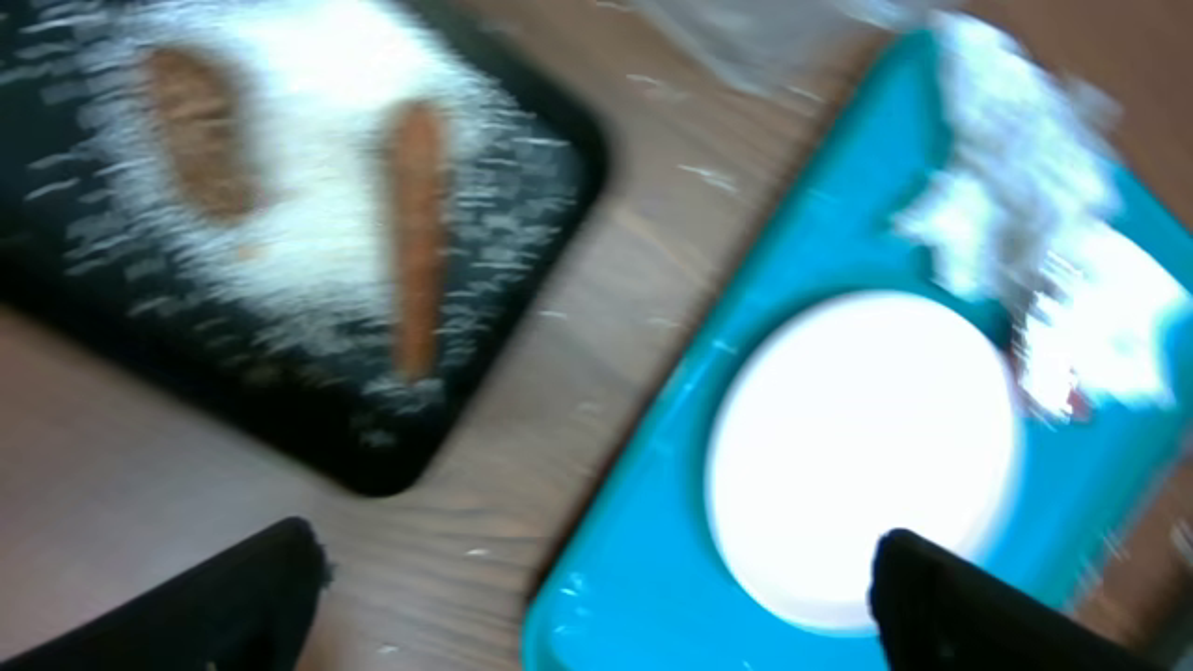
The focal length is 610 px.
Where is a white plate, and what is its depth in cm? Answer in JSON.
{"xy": [863, 448], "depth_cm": 33.9}
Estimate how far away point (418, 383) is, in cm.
28.2
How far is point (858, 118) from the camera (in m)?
0.311
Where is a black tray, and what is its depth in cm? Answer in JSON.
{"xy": [176, 336], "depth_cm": 25.6}
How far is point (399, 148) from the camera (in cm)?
24.8
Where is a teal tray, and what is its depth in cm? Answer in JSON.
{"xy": [644, 606], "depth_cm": 32.8}
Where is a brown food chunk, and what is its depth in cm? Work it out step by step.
Pixel: (192, 90)
Edge pixels: (181, 50), (224, 220)
Size in pixels = sqrt((224 - 181)^2 + (220 - 50)^2) = 175 px
Physical size ≈ 6.6 cm
Distance from the camera = focal length * physical size / size in pixels = 610 * 6.6 / 175 = 23.0 cm
